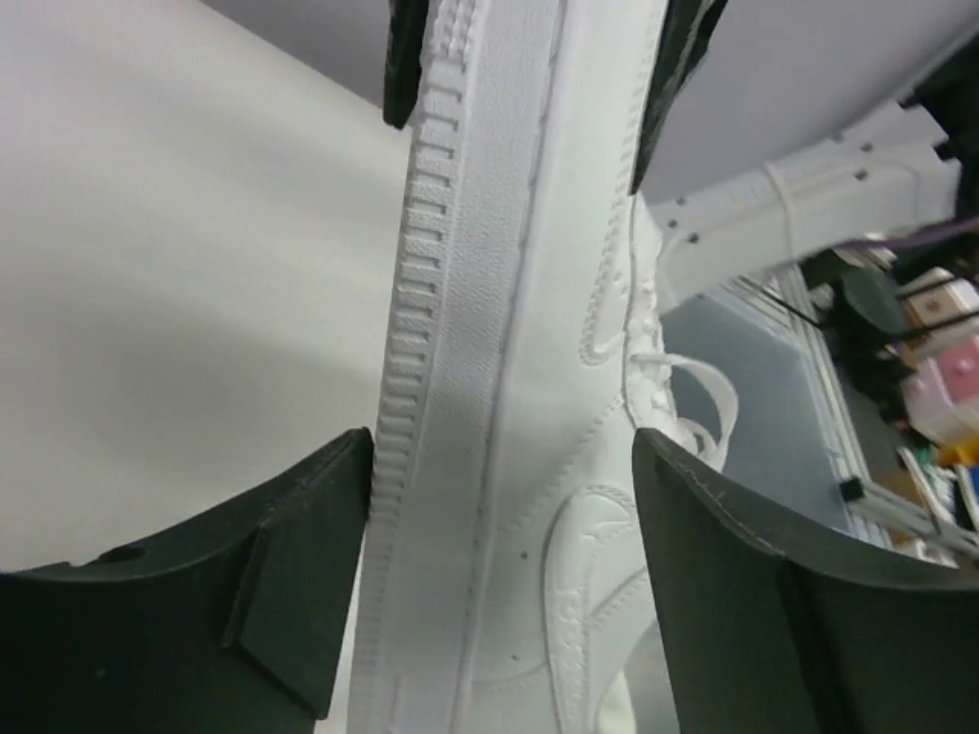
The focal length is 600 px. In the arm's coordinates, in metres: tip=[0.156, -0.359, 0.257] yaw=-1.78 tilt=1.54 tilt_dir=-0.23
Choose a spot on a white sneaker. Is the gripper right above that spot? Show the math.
White sneaker: at (505, 615)
Where the gripper would land: (501, 444)
Gap right in the image ≈ 0.014 m
Gap up in the image ≈ -0.034 m
Image right, in the arm's axes = (cos(yaw), sin(yaw)) = (cos(-1.78), sin(-1.78)) = (-0.208, -0.978)
Image up, in the arm's axes = (-sin(yaw), cos(yaw)) = (0.978, -0.208)
Move = gap right × image right + gap up × image up = 0.014 × (-0.208, -0.978) + (-0.034) × (0.978, -0.208) = (-0.036, -0.007) m
Goal = tip + move = (0.156, -0.359) + (-0.036, -0.007) = (0.120, -0.366) m
Distance to move = √((-0.036)² + (-0.007)²) = 0.037 m
Lined up (within 0.02 m)? 0.037 ≥ 0.02, so no
